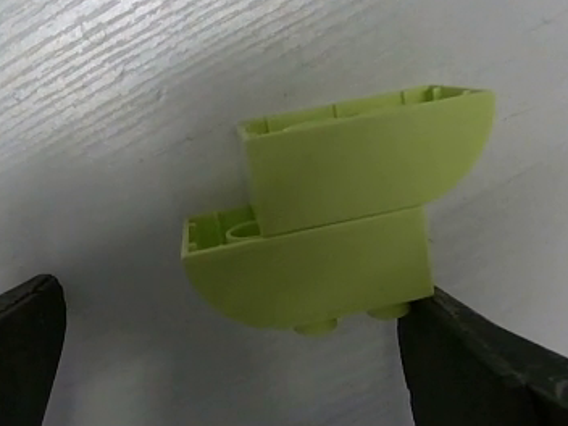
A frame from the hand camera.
Q: Tell me if the surface at <336, 350> is nearer to the camera than 10 cm.
A: no
Q: distance camera the surface at <49, 249>
No need to be exact.
A: 15 cm
Q: Which is more close to camera, the surface at <355, 163> or the surface at <70, 152>?
A: the surface at <355, 163>
Q: Along the viewing direction, how far away is the surface at <536, 58>? No need to be exact.
A: 15 cm
Q: Where along the depth axis is the surface at <149, 179>, counting from the camera? No need to be exact.
A: 15 cm
Q: Depth to the surface at <13, 60>, please. No need to be exact.
A: 14 cm
